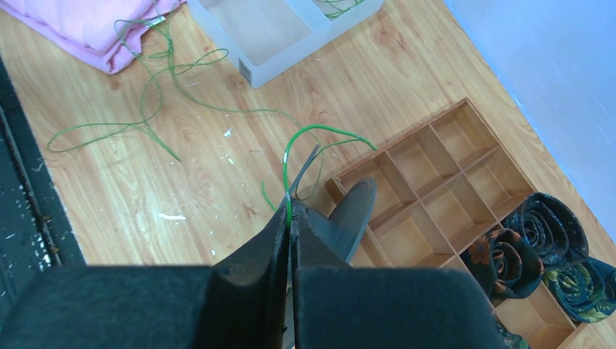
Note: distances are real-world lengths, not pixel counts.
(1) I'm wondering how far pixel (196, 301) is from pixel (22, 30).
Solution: 605 mm
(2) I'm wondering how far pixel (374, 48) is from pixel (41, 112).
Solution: 507 mm
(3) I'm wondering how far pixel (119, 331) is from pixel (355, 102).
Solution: 499 mm
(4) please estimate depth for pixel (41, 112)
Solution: 416 mm
